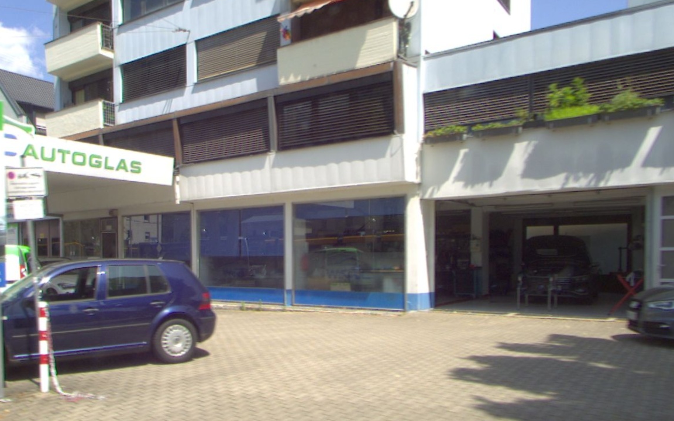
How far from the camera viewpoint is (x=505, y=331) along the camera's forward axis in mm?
11011

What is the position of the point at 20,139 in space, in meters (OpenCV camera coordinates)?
(-7.36, -1.64, 12.72)

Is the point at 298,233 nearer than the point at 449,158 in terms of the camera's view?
No

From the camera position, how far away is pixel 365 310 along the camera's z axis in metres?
14.6

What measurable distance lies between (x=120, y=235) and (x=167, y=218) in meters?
2.37

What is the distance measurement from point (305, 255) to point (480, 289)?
5.77 m

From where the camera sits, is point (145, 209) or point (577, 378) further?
point (145, 209)

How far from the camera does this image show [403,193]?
14.7m

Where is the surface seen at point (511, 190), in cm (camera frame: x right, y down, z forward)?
(375, -39, 1343)

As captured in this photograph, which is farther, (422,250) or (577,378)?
(422,250)

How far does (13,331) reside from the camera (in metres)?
6.23

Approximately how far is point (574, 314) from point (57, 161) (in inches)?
500

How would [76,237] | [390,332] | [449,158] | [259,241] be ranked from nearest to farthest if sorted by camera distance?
1. [390,332]
2. [449,158]
3. [259,241]
4. [76,237]

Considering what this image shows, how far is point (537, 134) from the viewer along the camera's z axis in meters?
13.3

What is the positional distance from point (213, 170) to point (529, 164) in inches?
335

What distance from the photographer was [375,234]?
67.9ft

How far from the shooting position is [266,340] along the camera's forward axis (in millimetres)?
9610

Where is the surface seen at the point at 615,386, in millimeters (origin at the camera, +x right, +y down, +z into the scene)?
(2864, 1785, 6339)

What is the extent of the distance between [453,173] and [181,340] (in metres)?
8.53

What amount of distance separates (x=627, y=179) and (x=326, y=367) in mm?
8119

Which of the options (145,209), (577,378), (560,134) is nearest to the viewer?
(577,378)

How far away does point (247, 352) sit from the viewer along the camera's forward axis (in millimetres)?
8318

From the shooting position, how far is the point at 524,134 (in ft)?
44.1
